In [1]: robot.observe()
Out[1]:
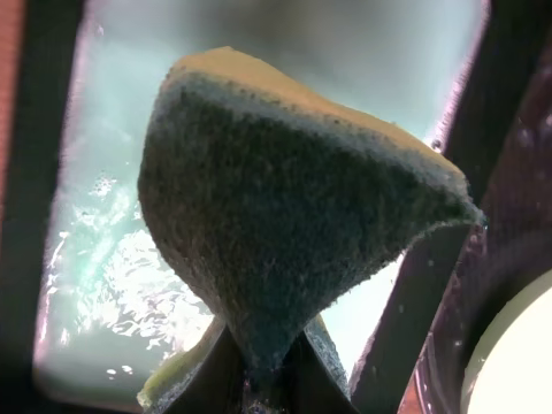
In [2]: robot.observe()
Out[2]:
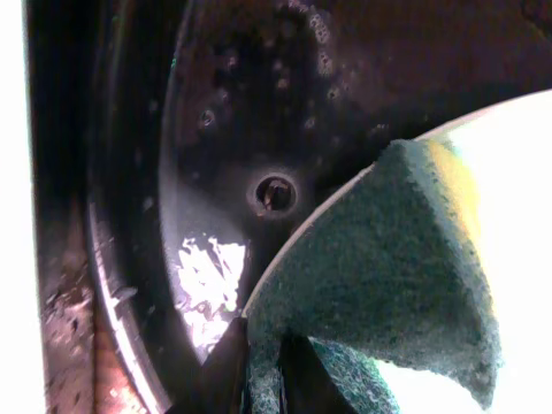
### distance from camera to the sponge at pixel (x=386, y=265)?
98 mm.

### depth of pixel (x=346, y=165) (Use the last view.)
104 mm.

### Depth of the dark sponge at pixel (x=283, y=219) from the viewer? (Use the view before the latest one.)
71 mm.

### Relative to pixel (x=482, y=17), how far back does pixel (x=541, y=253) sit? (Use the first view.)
41 mm.

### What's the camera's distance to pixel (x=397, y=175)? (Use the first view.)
72 mm.

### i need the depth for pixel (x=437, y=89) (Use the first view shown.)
177 mm.

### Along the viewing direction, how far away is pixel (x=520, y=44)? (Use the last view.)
95 mm.

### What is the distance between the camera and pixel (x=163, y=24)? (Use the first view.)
156 mm.

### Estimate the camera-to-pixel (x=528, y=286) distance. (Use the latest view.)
106 mm.

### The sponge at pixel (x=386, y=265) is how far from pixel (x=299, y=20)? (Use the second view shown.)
66 mm.

